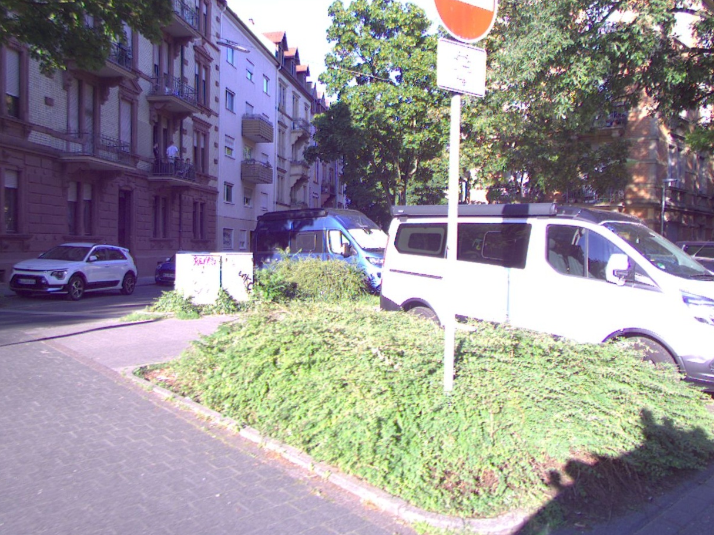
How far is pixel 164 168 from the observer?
87.6 ft

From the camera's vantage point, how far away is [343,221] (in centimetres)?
1681

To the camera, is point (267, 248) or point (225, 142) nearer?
point (267, 248)

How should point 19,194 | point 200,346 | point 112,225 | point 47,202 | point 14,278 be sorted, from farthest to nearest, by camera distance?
point 112,225 > point 47,202 > point 19,194 > point 14,278 > point 200,346

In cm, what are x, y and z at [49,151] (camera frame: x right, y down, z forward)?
(-1083, -391, 1949)

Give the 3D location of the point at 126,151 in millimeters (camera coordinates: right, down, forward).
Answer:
(-9348, -4550, 22777)

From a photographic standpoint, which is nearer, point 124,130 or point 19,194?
point 19,194

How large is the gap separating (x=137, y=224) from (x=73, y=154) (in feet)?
20.3

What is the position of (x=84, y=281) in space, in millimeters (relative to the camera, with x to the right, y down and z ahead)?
(-7541, 377, 15523)

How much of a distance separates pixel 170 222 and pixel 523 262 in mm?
24624

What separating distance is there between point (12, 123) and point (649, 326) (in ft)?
62.3

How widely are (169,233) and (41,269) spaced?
14.7 metres

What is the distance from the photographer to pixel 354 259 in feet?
47.7

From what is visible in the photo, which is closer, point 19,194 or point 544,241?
point 544,241

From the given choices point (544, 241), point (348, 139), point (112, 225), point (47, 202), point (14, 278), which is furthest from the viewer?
point (348, 139)

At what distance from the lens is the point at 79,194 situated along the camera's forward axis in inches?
856

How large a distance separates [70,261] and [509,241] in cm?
1225

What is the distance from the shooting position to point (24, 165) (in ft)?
60.7

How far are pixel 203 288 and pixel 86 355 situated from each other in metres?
4.44

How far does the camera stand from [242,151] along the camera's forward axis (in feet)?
128

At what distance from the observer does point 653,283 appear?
6432 millimetres

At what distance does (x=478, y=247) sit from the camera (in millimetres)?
7869

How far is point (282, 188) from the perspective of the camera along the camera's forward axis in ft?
161
